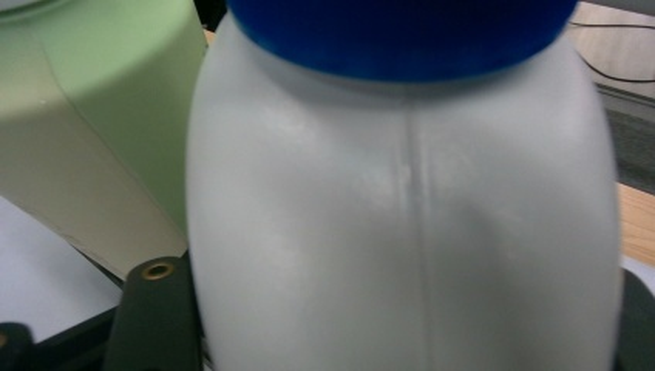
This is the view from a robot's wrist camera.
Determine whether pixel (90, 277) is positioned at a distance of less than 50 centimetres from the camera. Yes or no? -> Yes.
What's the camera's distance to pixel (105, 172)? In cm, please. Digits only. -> 9.6
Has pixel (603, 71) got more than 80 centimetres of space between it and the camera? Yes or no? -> Yes.
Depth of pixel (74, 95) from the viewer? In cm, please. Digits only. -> 7.9
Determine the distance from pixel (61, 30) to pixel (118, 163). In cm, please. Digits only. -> 3.5
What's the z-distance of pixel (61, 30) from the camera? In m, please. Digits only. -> 0.080
